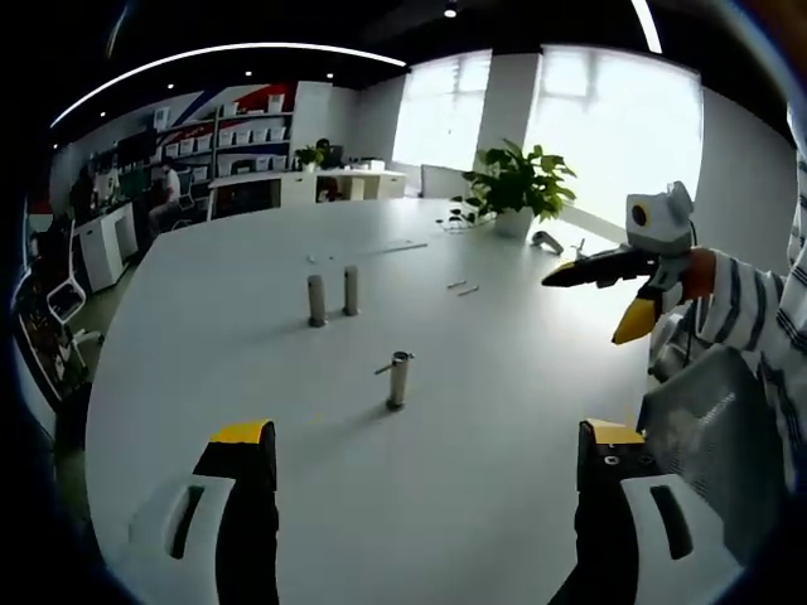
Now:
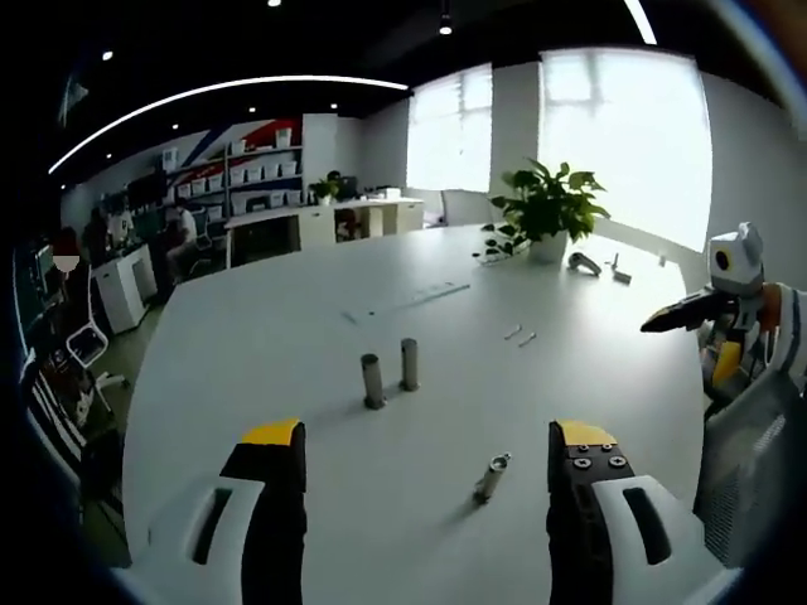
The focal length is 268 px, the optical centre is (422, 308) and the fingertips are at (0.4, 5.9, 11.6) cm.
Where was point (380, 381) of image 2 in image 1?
[323, 302]
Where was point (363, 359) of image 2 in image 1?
[309, 281]
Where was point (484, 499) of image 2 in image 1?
[396, 407]
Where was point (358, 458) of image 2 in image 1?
[293, 362]
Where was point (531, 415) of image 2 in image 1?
[457, 347]
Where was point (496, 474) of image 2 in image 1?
[400, 370]
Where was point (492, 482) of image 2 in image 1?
[399, 382]
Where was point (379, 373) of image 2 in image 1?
[322, 294]
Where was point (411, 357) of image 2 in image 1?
[352, 282]
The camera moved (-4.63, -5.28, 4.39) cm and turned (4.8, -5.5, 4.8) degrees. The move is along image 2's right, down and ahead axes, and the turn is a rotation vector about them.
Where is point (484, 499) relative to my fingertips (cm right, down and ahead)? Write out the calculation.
Same point in image 1: (396, 407)
Lens distortion: too large to triangulate
Depth by eye ≈ 18.7 cm
Right of the camera ≈ 5.5 cm
Down from the camera ≈ 16.9 cm
Offset = (right, down, depth) - fingertips = (5.5, 16.9, 18.7) - (0.4, 5.9, 11.6) = (5.1, 11.0, 7.1) cm
If I closed now, would that point be between the fingertips? no
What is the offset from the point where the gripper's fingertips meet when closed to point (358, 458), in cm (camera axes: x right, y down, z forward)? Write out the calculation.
Same point in image 1: (293, 362)
Lens distortion: too large to triangulate
Depth by eye ≈ 22.7 cm
Right of the camera ≈ -6.2 cm
Down from the camera ≈ 14.7 cm
Offset = (right, down, depth) - fingertips = (-6.2, 14.7, 22.7) - (0.4, 5.9, 11.6) = (-6.6, 8.8, 11.1) cm
If I closed now, would that point be between the fingertips? no
